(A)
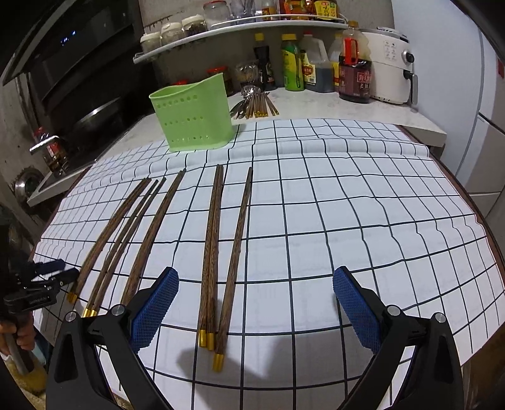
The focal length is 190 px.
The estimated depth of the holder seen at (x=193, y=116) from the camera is twelve inches.
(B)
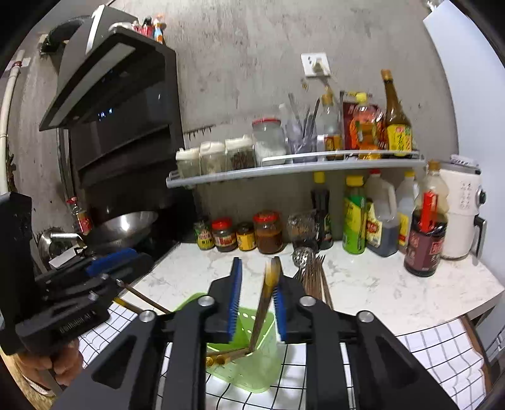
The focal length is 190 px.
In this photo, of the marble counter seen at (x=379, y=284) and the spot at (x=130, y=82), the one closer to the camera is the marble counter seen at (x=379, y=284).
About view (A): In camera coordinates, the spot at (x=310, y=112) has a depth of seventeen inches.
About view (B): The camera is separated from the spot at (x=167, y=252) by twenty-nine inches.
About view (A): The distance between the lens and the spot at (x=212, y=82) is eleven inches.
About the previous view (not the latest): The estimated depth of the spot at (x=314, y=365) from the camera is four inches.
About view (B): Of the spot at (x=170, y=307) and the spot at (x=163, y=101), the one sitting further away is the spot at (x=163, y=101).
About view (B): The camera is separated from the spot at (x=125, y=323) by fourteen inches.
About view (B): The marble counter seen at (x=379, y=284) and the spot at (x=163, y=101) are thirty-five inches apart.
